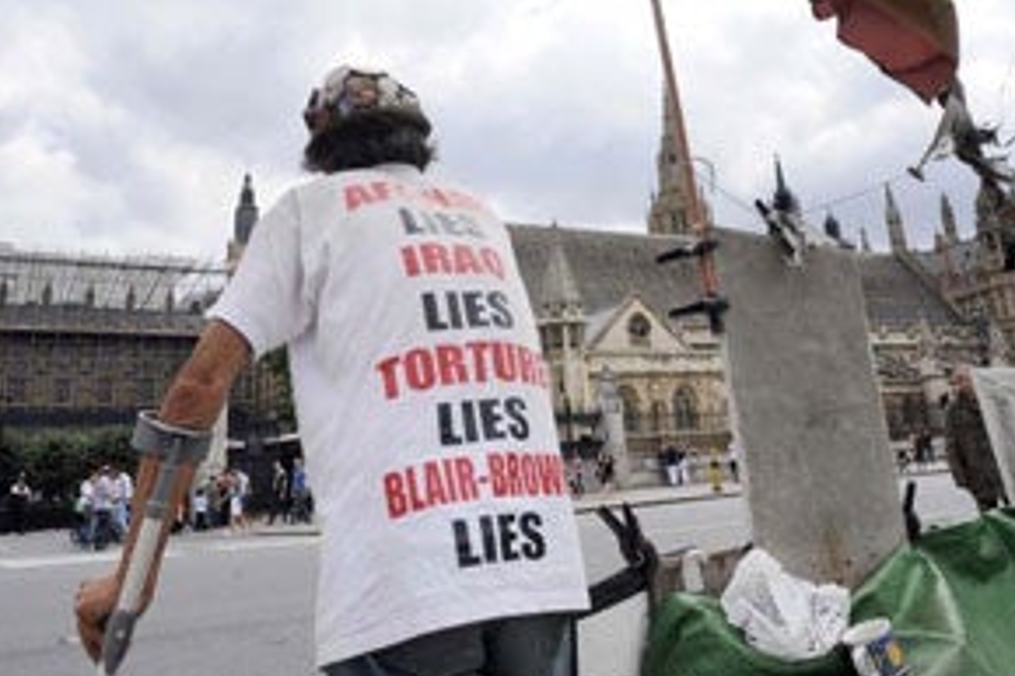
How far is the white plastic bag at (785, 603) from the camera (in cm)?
235.4
